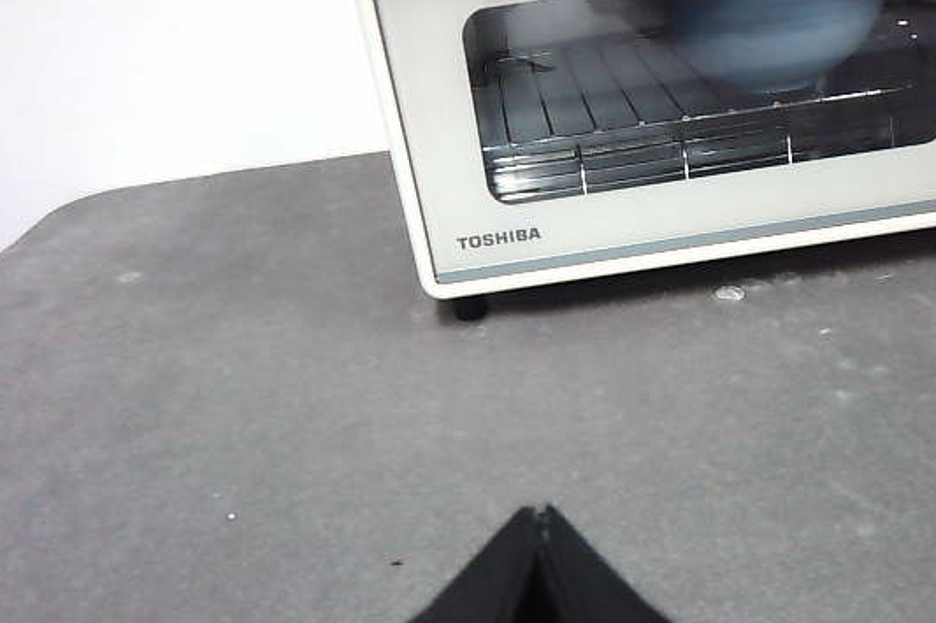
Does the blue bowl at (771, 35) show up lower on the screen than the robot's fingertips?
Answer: No
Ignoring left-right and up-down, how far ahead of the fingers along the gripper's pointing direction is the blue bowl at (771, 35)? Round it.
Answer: 28 centimeters
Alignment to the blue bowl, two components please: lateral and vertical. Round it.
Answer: Right 10 centimeters; up 9 centimeters
